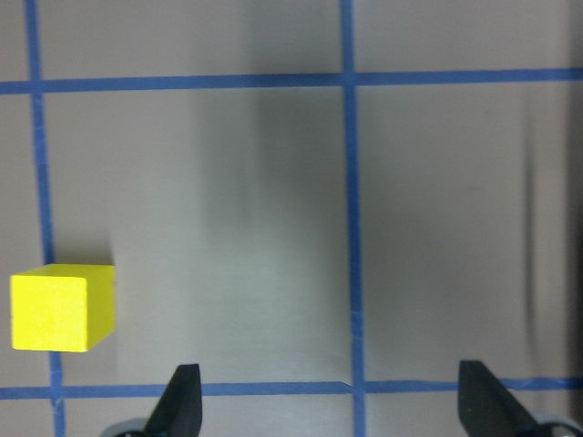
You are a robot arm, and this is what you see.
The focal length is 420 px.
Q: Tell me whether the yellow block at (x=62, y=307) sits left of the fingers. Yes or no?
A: yes
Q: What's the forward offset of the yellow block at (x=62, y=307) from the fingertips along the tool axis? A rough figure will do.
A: around 14 cm
